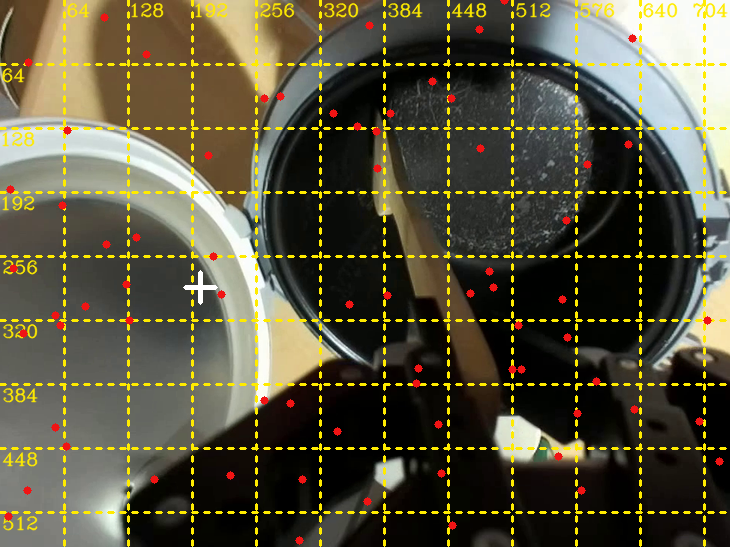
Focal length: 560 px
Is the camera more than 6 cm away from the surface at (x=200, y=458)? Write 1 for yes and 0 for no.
1
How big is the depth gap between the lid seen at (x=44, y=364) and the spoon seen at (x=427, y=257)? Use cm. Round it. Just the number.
7
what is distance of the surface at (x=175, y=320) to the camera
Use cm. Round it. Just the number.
32
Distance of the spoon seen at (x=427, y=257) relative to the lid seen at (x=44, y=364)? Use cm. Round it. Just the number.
18
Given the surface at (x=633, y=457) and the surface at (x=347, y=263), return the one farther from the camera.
surface at (x=347, y=263)
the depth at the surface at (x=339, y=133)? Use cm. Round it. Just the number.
38
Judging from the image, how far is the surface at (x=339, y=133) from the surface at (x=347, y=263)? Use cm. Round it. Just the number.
10
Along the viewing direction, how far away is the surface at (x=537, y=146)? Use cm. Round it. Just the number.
41
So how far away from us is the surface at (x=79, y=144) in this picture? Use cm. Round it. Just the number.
24
